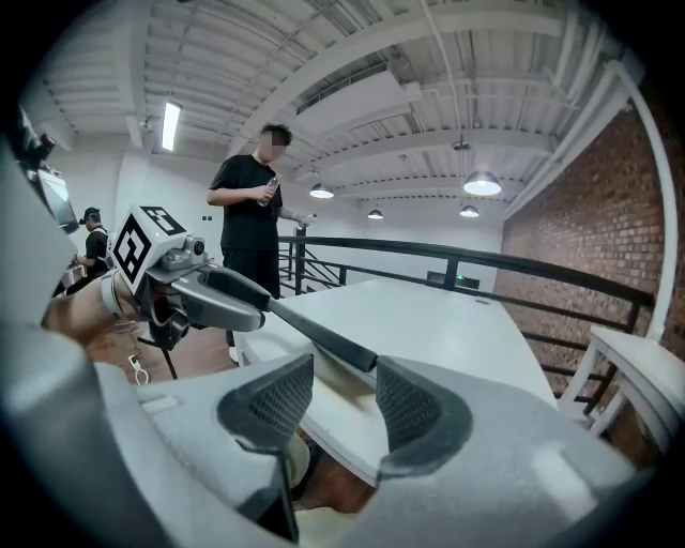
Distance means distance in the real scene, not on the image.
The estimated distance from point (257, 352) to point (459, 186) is 495 centimetres.
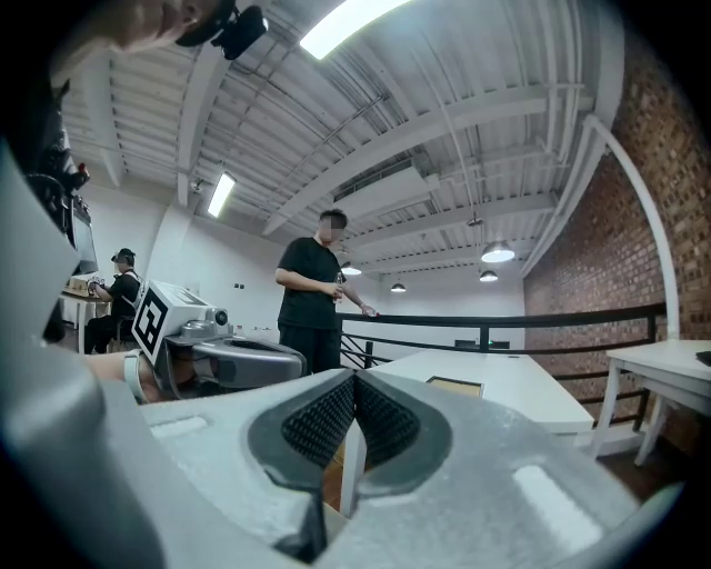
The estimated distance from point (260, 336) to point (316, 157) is 354 centimetres.
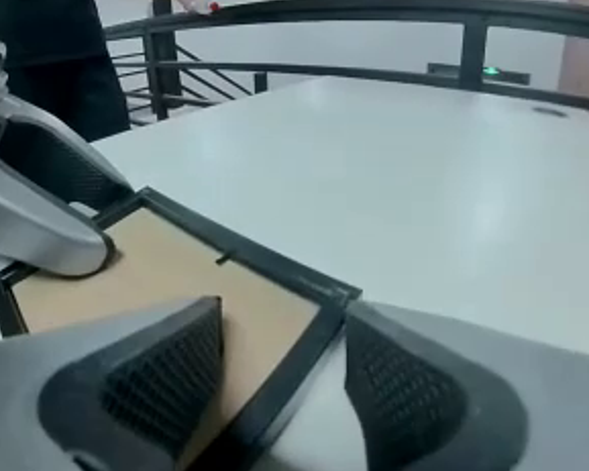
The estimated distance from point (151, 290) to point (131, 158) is 22 centimetres.
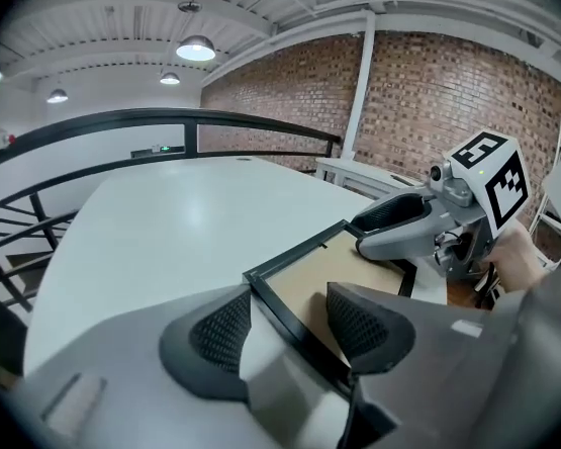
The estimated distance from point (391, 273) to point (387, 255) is 2 centimetres.
